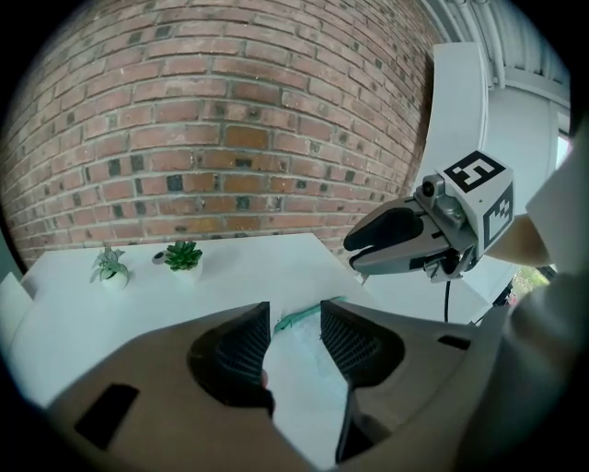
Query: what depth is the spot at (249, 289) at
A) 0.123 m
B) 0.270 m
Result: B
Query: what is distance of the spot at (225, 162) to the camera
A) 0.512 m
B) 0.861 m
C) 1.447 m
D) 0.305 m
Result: D
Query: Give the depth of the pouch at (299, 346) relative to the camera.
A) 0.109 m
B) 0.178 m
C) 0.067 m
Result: B
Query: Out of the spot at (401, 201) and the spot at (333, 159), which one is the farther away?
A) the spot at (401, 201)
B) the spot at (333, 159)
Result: B
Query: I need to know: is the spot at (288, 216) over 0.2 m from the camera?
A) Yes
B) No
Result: A
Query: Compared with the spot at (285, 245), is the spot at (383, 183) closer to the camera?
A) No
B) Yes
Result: A
